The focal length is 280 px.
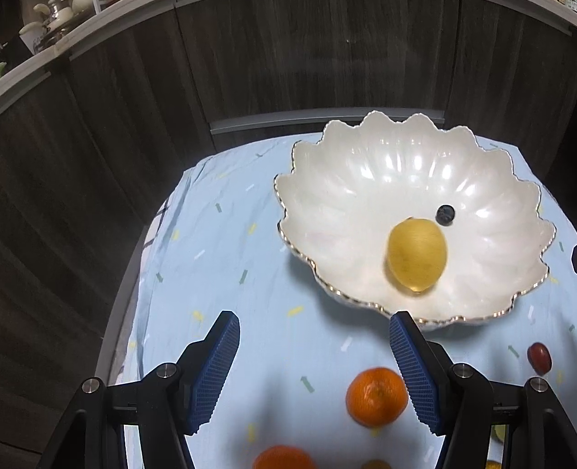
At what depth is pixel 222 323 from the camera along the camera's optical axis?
0.102 meters

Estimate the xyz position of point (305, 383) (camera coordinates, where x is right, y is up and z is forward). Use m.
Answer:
(0.012, -0.117, 0.198)

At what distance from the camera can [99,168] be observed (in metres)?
0.694

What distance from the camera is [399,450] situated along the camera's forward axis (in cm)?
14.9

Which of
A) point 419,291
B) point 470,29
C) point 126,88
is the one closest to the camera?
point 419,291

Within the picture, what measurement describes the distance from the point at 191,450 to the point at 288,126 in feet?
2.078

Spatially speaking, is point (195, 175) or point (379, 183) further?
point (195, 175)

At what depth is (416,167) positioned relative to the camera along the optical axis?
318 mm

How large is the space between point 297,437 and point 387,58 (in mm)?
638

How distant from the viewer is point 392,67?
0.492 meters

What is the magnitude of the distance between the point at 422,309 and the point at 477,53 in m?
0.587

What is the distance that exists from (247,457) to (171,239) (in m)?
0.245

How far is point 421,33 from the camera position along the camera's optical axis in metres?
0.418

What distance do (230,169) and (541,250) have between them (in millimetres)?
390

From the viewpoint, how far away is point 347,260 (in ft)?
0.851

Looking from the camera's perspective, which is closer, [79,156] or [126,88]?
[126,88]

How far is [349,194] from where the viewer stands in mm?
316

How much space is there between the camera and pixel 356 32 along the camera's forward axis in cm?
44.3

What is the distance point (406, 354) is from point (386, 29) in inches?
23.15

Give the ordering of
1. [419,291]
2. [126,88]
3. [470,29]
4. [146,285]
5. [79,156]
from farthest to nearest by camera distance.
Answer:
[79,156] → [126,88] → [470,29] → [146,285] → [419,291]

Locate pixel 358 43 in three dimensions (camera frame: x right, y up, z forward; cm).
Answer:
(13.1, 39.2, 46.1)

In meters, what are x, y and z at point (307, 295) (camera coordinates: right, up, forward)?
(0.017, -0.055, 0.250)

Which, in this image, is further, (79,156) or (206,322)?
(79,156)
